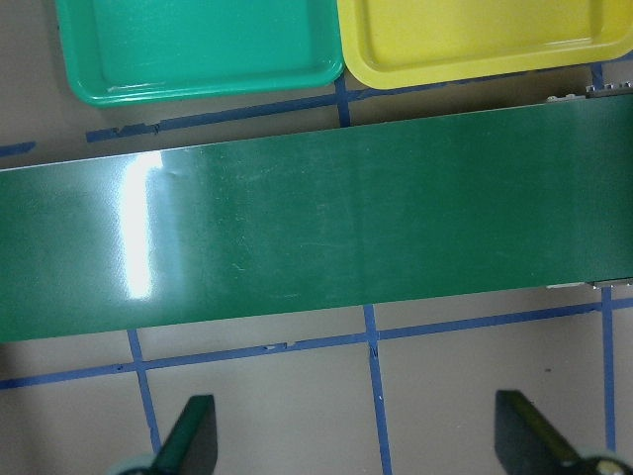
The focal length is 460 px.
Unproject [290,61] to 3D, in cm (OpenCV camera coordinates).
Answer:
(-2.6, -16.3, 42.5)

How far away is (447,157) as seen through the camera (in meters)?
0.371

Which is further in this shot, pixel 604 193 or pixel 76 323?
pixel 76 323

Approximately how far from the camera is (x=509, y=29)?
41.7cm

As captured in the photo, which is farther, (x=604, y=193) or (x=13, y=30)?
(x=13, y=30)

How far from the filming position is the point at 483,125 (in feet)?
1.200

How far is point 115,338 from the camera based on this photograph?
1.571 feet

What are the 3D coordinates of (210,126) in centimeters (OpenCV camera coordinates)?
(-10.3, -10.6, 43.9)

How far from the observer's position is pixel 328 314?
18.46 inches

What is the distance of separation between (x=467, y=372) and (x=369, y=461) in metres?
0.144

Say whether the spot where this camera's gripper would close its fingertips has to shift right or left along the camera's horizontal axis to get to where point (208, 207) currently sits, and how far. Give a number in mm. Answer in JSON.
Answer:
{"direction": "left", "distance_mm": 103}

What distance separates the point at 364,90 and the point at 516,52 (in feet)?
0.450

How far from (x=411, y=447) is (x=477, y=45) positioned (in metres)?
0.410

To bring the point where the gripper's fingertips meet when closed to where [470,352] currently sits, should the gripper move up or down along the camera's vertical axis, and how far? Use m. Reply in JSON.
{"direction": "down", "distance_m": 0.061}

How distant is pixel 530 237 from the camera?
37.8cm

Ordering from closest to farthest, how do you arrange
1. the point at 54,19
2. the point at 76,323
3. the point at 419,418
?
1. the point at 76,323
2. the point at 54,19
3. the point at 419,418

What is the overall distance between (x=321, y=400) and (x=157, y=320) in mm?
196

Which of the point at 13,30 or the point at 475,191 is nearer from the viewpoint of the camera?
the point at 475,191

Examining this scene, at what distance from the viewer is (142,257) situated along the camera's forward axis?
38.9 cm

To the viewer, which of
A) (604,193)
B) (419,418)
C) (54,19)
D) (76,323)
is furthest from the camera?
(419,418)

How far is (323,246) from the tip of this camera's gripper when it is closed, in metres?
0.229

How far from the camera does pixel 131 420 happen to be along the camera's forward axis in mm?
495

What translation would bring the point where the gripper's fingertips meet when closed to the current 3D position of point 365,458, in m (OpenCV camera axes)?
(0.039, 0.181, 0.336)

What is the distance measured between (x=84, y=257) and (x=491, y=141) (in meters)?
0.350

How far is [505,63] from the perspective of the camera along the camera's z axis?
396 millimetres

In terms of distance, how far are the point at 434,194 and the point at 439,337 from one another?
0.170 m

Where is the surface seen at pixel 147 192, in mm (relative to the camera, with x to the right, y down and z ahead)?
(-141, -37, 381)
